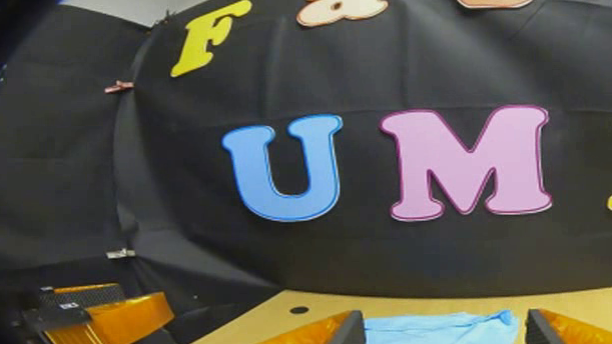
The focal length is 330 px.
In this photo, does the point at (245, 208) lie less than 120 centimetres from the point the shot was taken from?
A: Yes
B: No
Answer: A
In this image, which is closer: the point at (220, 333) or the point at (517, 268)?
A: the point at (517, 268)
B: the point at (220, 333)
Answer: A
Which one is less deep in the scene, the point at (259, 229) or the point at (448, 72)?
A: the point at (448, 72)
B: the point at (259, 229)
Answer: A
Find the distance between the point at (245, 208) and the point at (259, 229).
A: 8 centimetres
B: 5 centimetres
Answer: A
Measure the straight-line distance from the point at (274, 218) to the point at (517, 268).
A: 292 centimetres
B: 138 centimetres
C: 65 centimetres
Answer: C
